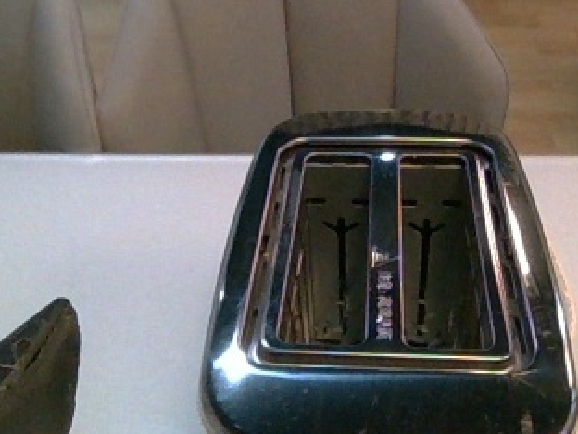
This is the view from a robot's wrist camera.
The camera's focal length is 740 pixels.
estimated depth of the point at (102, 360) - 22.1 in.
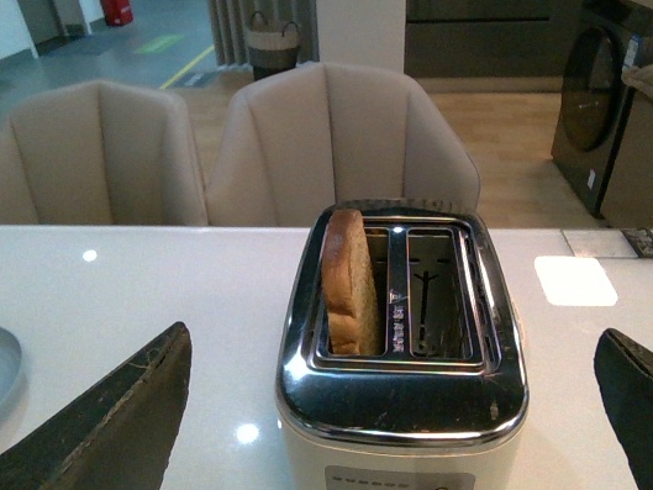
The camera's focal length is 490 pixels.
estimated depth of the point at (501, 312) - 13.0 in.
